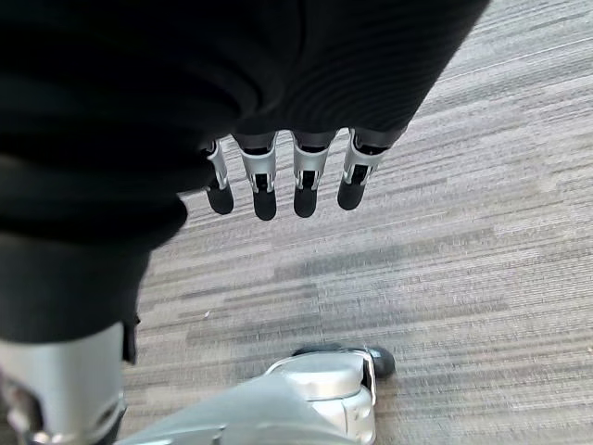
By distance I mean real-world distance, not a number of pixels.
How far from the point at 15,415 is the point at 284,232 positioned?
574mm

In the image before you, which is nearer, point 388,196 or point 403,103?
point 403,103

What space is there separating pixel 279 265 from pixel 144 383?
1.436 ft

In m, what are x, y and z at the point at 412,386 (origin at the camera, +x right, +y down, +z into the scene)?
(0.221, 0.268, 0.494)

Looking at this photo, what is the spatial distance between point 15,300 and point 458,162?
25.85 inches

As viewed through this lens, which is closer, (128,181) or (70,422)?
(128,181)

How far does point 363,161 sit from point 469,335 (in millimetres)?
474

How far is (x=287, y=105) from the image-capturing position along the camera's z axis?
0.07 meters

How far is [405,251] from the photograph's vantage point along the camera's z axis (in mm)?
551

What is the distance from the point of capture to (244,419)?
0.21m

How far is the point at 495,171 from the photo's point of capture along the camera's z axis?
1.741 feet

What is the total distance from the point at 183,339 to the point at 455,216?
651 mm

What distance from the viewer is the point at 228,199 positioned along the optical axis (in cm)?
21.2

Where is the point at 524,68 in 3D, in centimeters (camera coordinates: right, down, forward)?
(48.8, -34.2, 56.4)

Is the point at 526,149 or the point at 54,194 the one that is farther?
the point at 526,149

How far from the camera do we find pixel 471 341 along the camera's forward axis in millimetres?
481

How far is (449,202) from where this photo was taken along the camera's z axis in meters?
0.55

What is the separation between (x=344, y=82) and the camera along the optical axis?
0.215 ft

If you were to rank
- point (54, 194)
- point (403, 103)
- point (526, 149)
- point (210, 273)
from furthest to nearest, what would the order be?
point (210, 273), point (526, 149), point (403, 103), point (54, 194)

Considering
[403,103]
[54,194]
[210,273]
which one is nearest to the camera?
[54,194]

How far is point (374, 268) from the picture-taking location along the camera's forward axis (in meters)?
0.56

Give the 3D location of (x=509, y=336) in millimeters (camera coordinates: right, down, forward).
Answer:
(370, 169, 464)

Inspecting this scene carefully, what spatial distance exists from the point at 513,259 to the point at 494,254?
0.097ft
